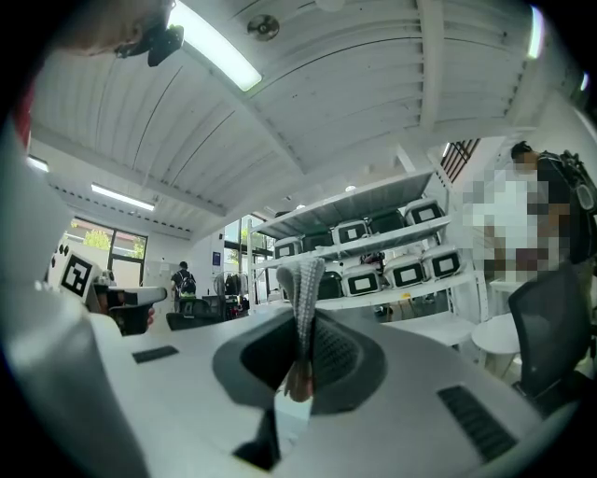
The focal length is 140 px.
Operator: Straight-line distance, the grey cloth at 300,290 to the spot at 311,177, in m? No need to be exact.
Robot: 2.16m
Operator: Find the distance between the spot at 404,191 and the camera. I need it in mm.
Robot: 1155mm
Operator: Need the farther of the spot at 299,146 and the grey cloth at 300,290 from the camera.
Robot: The spot at 299,146
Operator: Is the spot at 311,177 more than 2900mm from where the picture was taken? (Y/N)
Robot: N
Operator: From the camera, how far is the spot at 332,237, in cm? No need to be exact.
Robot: 128cm
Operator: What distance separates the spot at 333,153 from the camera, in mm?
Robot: 1937mm
